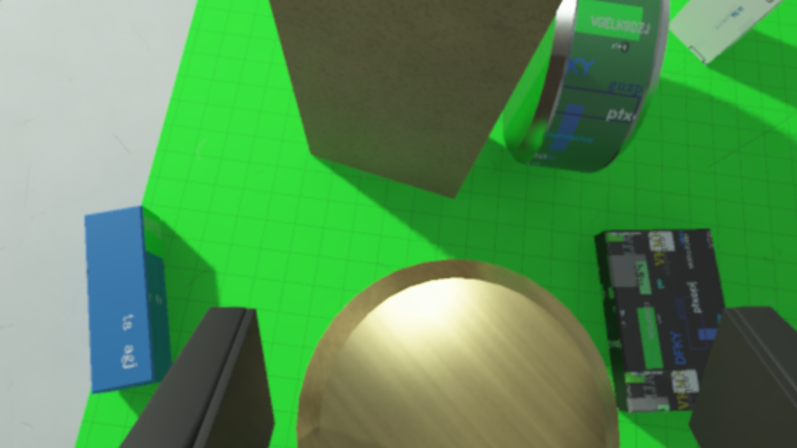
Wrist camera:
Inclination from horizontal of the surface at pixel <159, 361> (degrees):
89°
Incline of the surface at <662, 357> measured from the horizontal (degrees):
0°
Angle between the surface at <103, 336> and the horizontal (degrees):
0°
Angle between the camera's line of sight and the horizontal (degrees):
77°
